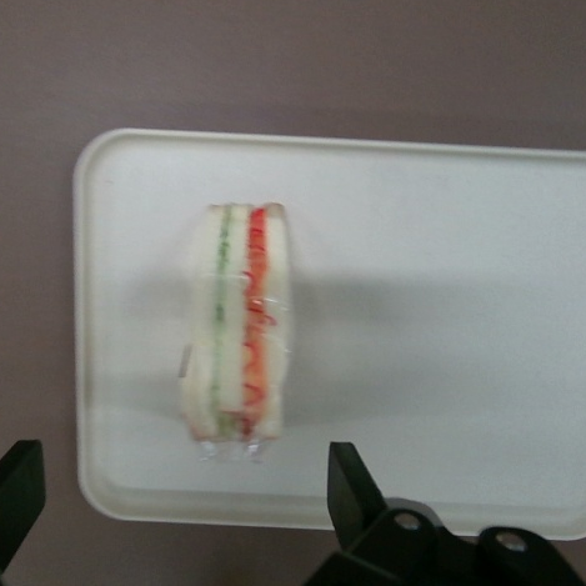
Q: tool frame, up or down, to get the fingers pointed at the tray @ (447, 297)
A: The gripper should go up.
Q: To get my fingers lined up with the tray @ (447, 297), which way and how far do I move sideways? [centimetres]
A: Estimate: 16.0 cm to the right.
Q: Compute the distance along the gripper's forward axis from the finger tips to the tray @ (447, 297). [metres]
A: I'd say 0.160 m.
